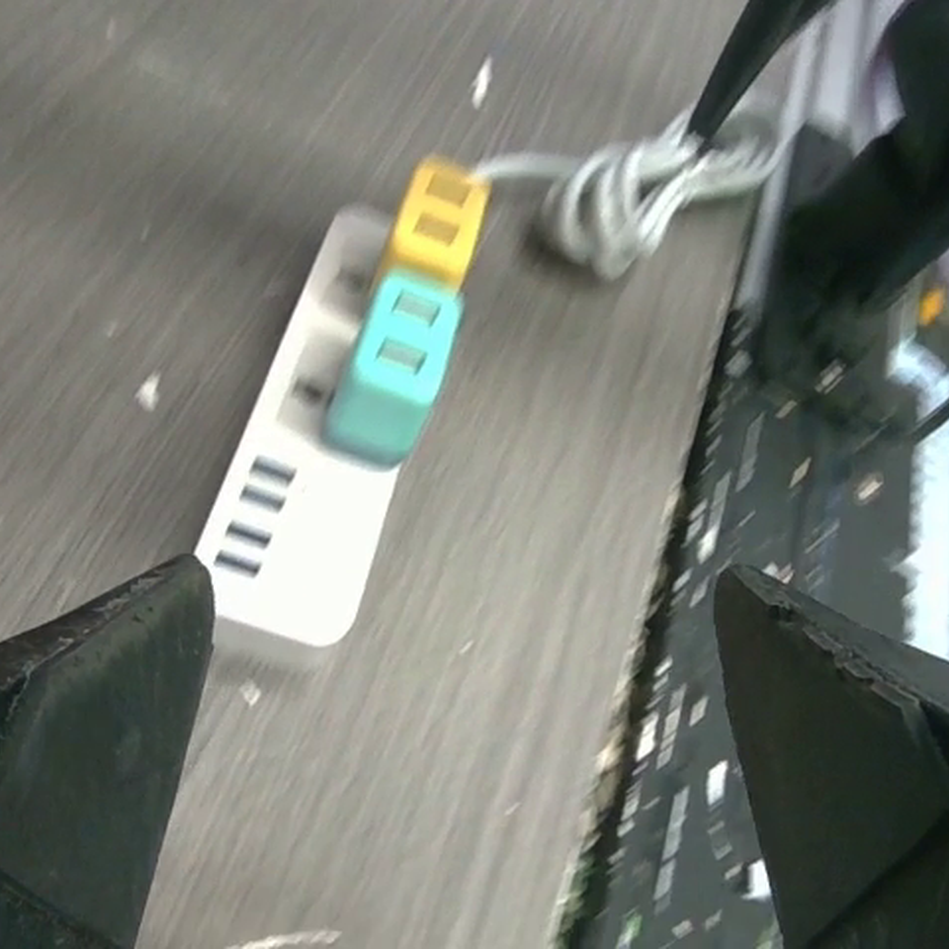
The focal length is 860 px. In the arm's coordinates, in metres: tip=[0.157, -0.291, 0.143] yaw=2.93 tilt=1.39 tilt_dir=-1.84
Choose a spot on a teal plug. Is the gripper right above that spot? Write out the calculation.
Teal plug: at (390, 364)
Going straight down, the gripper lands at: (331, 739)
Offset right in the picture: about -0.005 m (measured parallel to the ground, though from here the point appears right of the landing spot)
Offset up in the picture: about 0.084 m
Picture right, in the arm's axes = (cos(yaw), sin(yaw)) = (cos(2.93), sin(2.93)) = (-0.978, 0.210)
Picture up, in the arm's axes = (-sin(yaw), cos(yaw)) = (-0.210, -0.978)
Move = offset right * picture right + offset up * picture up = -0.005 * (-0.978, 0.210) + 0.084 * (-0.210, -0.978) = (-0.013, -0.083) m
Goal = tip + move = (0.157, -0.291) + (-0.013, -0.083) = (0.144, -0.374) m
Length of the move = sqrt((-0.013)^2 + (-0.083)^2) = 0.084 m
Lined up (within 0.02 m)? 0.084 >= 0.02, so no
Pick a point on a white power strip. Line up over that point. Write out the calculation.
White power strip: at (299, 536)
Going straight down, the gripper lands at: (331, 739)
Offset right in the picture: about -0.020 m
Offset up in the picture: about 0.051 m
Picture right, in the arm's axes = (cos(yaw), sin(yaw)) = (cos(2.93), sin(2.93)) = (-0.978, 0.210)
Picture up, in the arm's axes = (-sin(yaw), cos(yaw)) = (-0.210, -0.978)
Move = offset right * picture right + offset up * picture up = -0.020 * (-0.978, 0.210) + 0.051 * (-0.210, -0.978) = (0.009, -0.054) m
Goal = tip + move = (0.157, -0.291) + (0.009, -0.054) = (0.166, -0.345) m
Length of the move = sqrt(0.009^2 + (-0.054)^2) = 0.055 m
Lined up before the move (within 0.02 m)? 0.055 >= 0.02, so no
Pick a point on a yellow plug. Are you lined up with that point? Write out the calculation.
Yellow plug: at (439, 216)
Going straight down, the gripper lands at: (331, 739)
Offset right in the picture: about 0.007 m
Offset up in the picture: about 0.142 m
Picture right, in the arm's axes = (cos(yaw), sin(yaw)) = (cos(2.93), sin(2.93)) = (-0.978, 0.210)
Picture up, in the arm's axes = (-sin(yaw), cos(yaw)) = (-0.210, -0.978)
Move = offset right * picture right + offset up * picture up = 0.007 * (-0.978, 0.210) + 0.142 * (-0.210, -0.978) = (-0.037, -0.137) m
Goal = tip + move = (0.157, -0.291) + (-0.037, -0.137) = (0.120, -0.428) m
Length of the move = sqrt((-0.037)^2 + (-0.137)^2) = 0.142 m
Lined up (within 0.02 m)? 0.142 >= 0.02, so no
